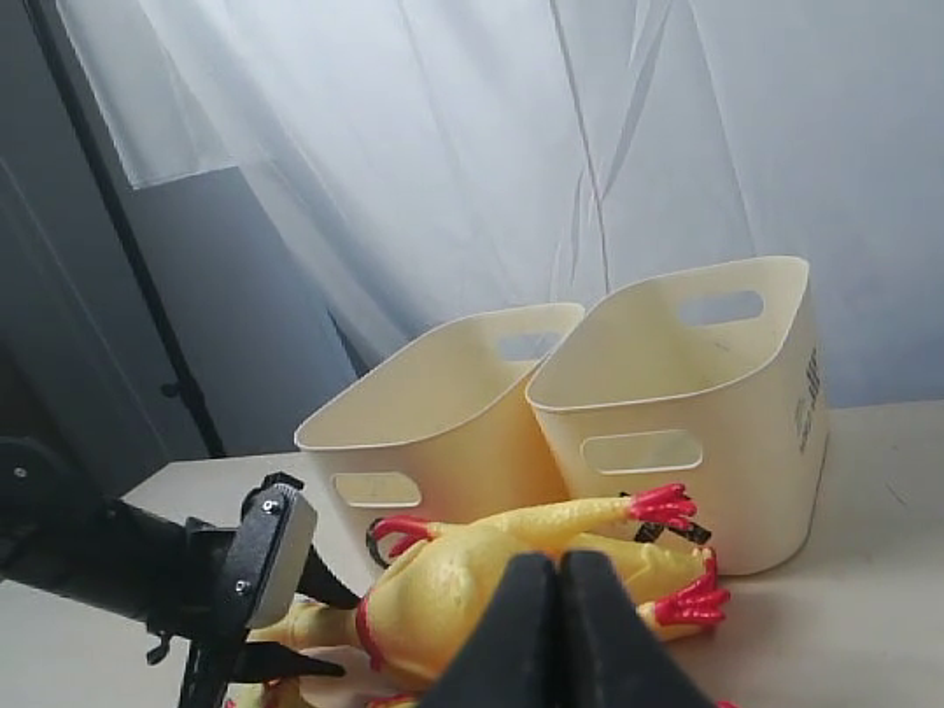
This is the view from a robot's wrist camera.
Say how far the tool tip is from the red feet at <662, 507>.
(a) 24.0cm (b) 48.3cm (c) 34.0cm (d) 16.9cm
c
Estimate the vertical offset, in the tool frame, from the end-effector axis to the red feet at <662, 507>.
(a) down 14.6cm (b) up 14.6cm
a
